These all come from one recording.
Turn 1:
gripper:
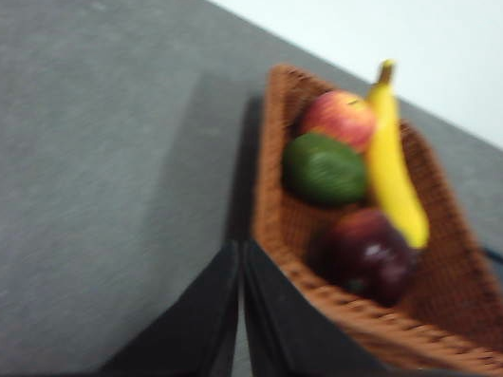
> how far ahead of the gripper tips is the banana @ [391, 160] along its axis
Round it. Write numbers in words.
Twenty-seven centimetres.
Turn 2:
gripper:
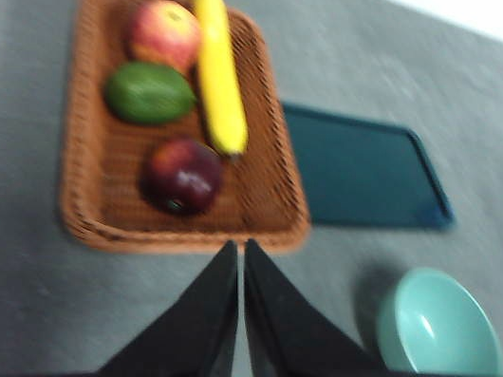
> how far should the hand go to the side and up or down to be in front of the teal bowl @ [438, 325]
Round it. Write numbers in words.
Right by twenty centimetres, down by twenty-five centimetres.
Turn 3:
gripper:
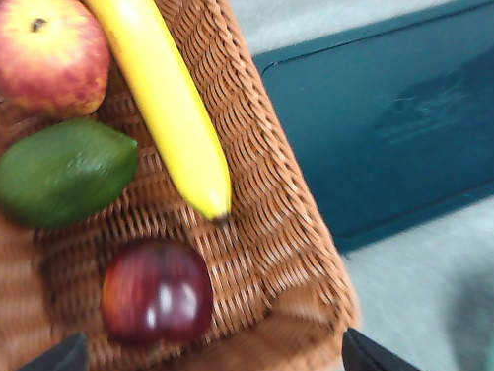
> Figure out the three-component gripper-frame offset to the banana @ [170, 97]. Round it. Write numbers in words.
Left by three centimetres, up by five centimetres, forward by eighteen centimetres.
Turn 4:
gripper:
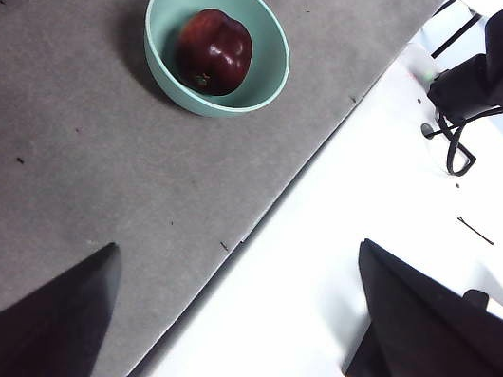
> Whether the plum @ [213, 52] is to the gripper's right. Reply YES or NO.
NO.
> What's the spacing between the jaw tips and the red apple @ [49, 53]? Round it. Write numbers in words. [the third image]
Twenty centimetres.
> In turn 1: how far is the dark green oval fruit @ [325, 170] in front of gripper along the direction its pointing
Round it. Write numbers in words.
Twenty-one centimetres.
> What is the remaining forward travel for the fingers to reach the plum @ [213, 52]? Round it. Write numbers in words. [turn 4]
Twenty-three centimetres.
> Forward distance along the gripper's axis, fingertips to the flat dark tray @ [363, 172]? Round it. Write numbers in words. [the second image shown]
Thirty-eight centimetres.
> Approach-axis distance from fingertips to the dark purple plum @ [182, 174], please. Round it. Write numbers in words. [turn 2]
Twenty centimetres.
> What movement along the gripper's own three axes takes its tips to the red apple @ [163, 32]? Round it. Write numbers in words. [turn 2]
Left by seven centimetres, up by three centimetres, forward by thirty centimetres.
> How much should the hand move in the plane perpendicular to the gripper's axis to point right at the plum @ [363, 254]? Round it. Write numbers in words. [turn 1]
Right by eight centimetres, down by nine centimetres.
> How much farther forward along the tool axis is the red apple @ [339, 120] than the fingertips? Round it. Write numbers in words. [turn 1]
Twenty-seven centimetres.
